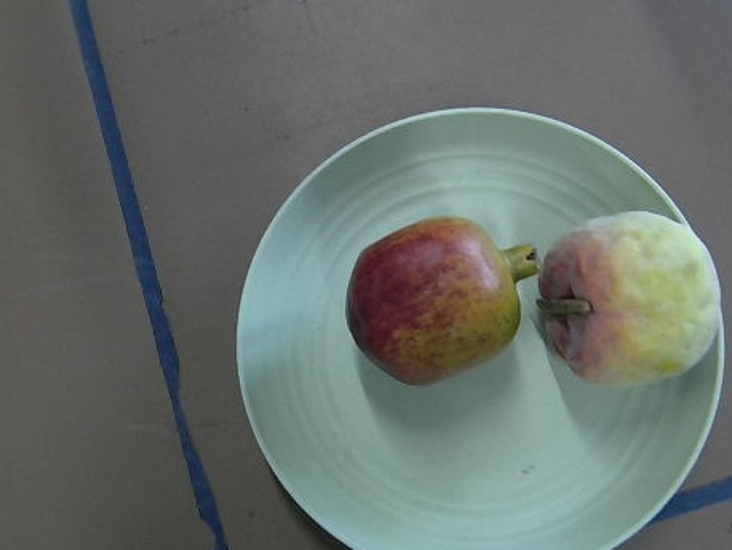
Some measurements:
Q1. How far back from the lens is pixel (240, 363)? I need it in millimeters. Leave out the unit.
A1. 357

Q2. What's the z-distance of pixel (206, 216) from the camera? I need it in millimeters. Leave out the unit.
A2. 405

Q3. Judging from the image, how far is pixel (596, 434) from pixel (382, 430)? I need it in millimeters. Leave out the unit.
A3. 105

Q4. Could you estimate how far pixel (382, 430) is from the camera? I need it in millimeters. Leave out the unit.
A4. 369

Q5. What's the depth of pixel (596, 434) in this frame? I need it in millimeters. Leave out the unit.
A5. 359

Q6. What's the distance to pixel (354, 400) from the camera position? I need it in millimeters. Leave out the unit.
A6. 373

